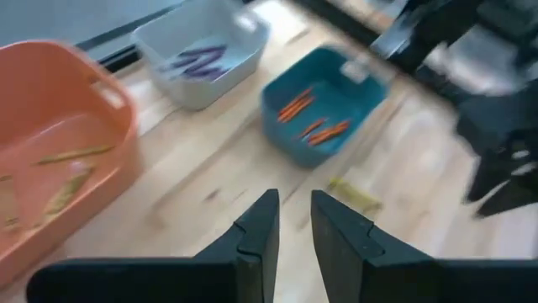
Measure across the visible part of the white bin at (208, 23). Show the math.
Real span ~ 20.9 cm
Edge pixels: (153, 78), (257, 17)
Apparent span = sqrt((257 - 153)**2 + (78 - 17)**2) = 121 px
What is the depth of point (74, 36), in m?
1.575
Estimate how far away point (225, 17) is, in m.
0.516
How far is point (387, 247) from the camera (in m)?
0.062
